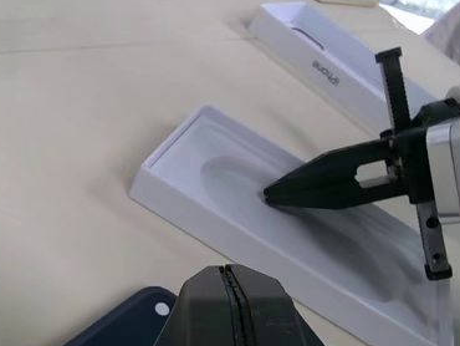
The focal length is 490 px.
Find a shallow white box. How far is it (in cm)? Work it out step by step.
Location: (349, 264)
Edges: (161, 145), (451, 324)
Size in pixels = √((451 − 161)² + (324 − 145)²) = 341 px
True size ≈ 17.5 cm
Distance from the camera = focal length × true size ÷ size in pixels = 490 × 17.5 ÷ 341 = 25.1 cm
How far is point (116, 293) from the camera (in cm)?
19.5
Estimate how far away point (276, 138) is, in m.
0.324
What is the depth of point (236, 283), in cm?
8.5
